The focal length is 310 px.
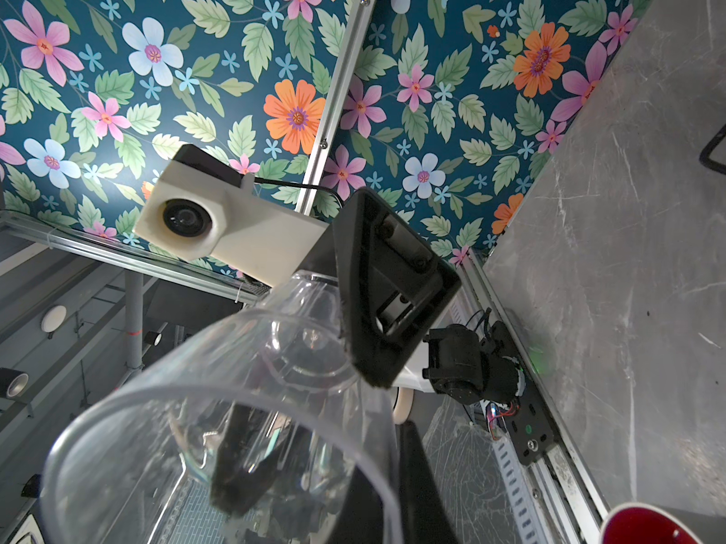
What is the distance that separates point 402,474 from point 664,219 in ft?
1.351

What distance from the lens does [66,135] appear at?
0.613 m

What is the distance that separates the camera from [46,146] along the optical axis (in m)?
0.626

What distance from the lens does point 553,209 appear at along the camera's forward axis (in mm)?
471

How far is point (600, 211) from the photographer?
15.26 inches

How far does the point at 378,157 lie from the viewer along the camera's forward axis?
60.3cm

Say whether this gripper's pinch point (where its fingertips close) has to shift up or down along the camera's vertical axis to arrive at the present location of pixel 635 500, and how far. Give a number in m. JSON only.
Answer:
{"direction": "down", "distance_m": 0.156}

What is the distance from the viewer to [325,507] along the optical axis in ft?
0.362

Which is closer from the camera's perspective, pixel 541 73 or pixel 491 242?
pixel 541 73

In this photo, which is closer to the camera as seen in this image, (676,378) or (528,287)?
(676,378)

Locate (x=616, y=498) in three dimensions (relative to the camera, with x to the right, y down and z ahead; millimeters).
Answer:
(252, 211, 287)

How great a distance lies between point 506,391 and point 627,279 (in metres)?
0.205

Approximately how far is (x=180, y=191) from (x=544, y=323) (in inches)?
18.30

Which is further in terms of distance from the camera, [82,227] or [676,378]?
[82,227]

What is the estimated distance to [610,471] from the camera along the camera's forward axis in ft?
0.980

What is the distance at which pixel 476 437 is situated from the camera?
493 mm

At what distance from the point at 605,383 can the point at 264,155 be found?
641mm

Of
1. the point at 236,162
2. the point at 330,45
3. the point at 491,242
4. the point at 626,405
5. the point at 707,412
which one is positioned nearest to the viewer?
the point at 707,412

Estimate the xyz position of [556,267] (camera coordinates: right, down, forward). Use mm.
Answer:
(294, -7, 435)

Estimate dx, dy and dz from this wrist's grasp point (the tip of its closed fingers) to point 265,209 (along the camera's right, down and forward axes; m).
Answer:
(-0.066, -0.084, 0.095)

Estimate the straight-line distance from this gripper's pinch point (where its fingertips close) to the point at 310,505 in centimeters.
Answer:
4.2

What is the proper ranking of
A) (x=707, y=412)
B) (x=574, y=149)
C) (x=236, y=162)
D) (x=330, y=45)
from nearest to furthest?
(x=707, y=412) < (x=574, y=149) < (x=330, y=45) < (x=236, y=162)

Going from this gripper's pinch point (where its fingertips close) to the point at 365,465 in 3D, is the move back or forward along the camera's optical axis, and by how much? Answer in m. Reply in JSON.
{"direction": "back", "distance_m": 0.022}

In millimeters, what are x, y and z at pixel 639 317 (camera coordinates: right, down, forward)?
(301, 47, 308)

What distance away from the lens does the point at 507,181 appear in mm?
614

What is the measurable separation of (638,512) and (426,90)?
583 millimetres

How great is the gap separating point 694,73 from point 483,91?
0.950ft
